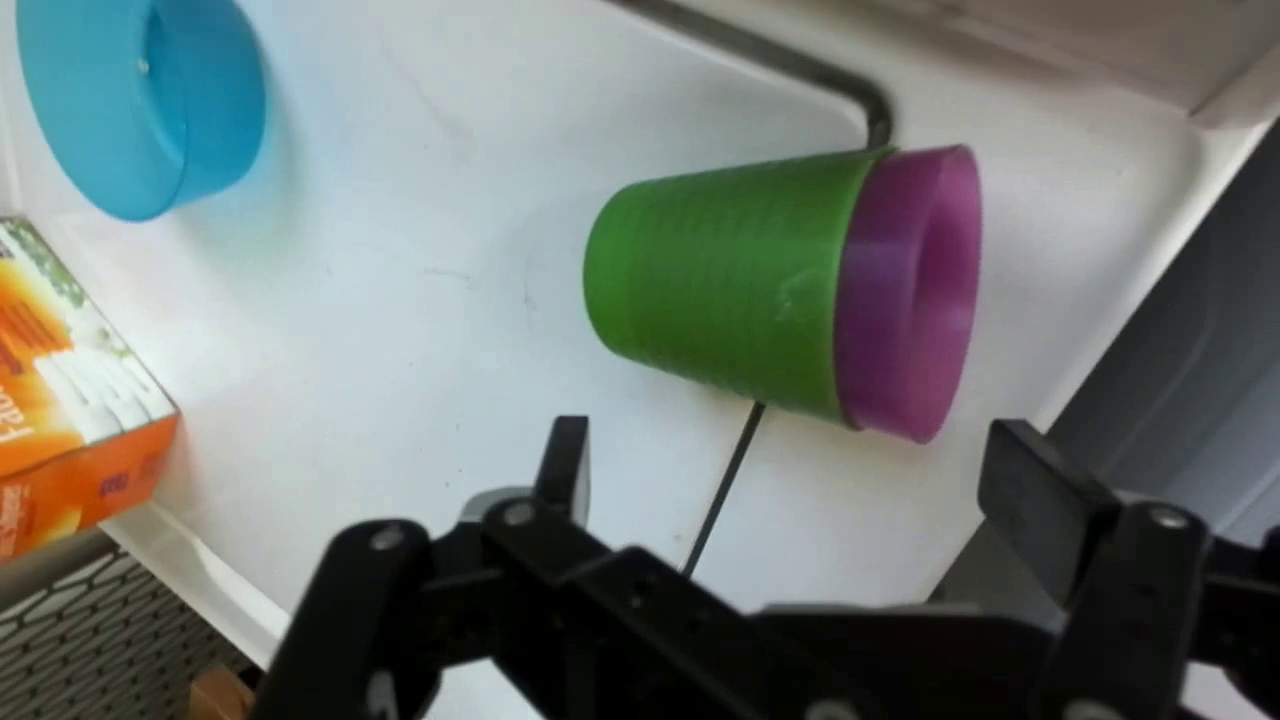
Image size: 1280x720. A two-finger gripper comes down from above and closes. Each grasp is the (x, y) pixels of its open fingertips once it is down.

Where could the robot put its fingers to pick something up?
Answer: [[754, 414], [773, 115]]

